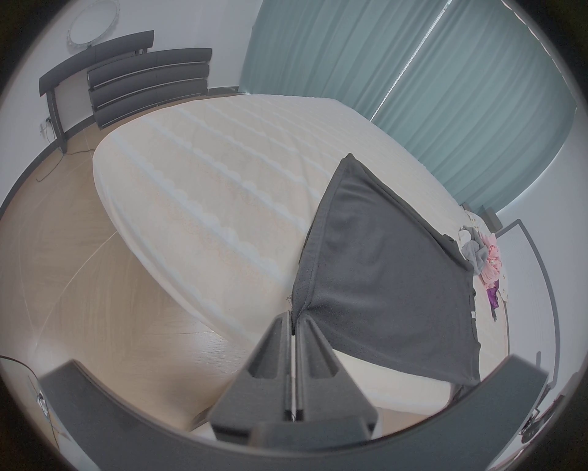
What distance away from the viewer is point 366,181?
31.8 cm

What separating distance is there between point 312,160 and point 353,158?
0.121m

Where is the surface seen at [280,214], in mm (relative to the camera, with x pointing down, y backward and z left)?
(-29, -215, 18)

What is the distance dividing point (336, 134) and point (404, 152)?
2.480ft

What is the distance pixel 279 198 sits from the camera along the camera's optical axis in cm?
22.9

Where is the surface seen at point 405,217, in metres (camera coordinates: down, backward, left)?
(-0.043, -0.319, -0.256)

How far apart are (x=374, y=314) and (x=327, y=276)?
7.7cm

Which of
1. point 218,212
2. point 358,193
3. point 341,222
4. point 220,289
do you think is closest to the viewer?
point 220,289

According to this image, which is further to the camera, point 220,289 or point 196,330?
point 196,330

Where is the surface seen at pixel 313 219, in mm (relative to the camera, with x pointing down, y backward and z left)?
(-24, -231, -28)

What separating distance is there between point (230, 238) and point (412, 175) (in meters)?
0.793

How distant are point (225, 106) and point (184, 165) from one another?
282 mm

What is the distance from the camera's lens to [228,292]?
0.488 feet

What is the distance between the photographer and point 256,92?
1.497 meters

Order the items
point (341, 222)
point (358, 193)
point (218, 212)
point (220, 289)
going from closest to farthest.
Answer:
point (220, 289), point (218, 212), point (341, 222), point (358, 193)

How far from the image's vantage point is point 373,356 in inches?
5.44

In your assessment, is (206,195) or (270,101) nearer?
(206,195)

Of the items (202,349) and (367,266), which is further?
(202,349)

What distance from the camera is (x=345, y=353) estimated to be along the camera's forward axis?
134mm

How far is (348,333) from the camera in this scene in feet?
0.470

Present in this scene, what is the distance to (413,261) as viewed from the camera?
25.2 centimetres

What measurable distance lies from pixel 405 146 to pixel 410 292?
1587 millimetres

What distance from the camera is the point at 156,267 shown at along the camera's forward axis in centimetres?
15.2
